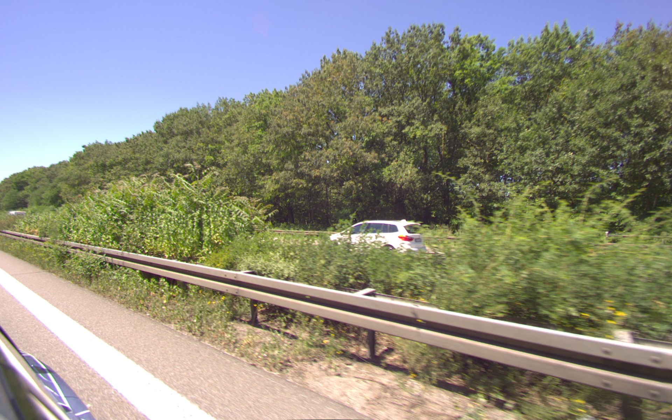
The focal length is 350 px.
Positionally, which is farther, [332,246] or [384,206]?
[384,206]

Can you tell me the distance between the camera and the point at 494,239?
4.04 metres

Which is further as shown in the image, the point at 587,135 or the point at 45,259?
the point at 587,135

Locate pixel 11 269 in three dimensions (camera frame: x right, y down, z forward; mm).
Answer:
(-8857, 1627, 9687)

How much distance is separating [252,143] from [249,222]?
42067 millimetres

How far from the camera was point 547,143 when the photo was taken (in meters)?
24.0

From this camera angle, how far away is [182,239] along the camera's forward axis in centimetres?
620

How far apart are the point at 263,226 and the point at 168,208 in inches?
75.5

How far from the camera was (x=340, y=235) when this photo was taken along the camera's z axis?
511 cm

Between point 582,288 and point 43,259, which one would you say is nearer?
point 582,288

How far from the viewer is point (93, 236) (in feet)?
26.9

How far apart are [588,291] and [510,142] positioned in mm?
30792

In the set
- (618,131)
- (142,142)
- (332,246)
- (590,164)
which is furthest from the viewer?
(142,142)

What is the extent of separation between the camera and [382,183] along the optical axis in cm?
3156

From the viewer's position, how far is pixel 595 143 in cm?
2189

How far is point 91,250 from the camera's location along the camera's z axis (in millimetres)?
8008

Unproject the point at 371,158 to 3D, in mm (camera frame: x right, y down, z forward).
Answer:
(3455, -4139, 29535)

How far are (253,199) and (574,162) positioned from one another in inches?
866

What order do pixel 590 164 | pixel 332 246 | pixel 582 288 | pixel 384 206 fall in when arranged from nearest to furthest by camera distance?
pixel 582 288 → pixel 332 246 → pixel 590 164 → pixel 384 206

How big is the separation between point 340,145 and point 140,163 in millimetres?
46855

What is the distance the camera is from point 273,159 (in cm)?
3571

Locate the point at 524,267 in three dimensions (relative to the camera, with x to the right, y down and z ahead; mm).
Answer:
(1560, 463, 2820)

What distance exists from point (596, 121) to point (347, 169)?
681 inches
